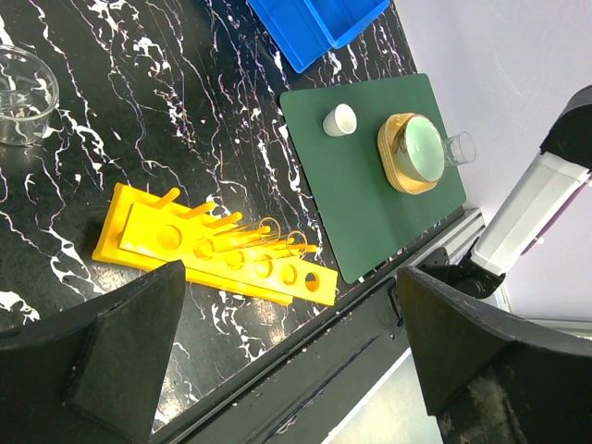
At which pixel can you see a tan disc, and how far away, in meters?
[390, 153], 0.610 meters

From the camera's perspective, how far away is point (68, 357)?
7.1cm

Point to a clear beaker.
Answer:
(20, 92)

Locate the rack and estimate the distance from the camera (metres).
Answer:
(213,250), 0.316 metres

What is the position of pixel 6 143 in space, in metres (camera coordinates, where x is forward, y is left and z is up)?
(0.311, 0.254, 0.071)

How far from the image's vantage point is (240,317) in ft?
1.40

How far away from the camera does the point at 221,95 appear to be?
45.6 centimetres

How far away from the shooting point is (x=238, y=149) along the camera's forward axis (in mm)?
459

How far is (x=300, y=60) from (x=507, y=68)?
1.514 feet

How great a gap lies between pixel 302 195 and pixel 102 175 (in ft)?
0.85

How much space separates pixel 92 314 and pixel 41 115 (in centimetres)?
25.0

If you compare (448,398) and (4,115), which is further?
(4,115)

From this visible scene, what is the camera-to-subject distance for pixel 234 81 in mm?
472

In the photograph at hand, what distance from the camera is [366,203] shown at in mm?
598

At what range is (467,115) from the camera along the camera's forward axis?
79.0cm

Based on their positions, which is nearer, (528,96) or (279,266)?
(279,266)

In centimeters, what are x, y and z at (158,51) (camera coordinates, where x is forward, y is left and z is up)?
(41.2, 16.0, 20.0)

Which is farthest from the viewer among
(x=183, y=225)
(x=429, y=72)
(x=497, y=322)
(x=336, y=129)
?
(x=429, y=72)

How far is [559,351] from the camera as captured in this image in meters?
0.06
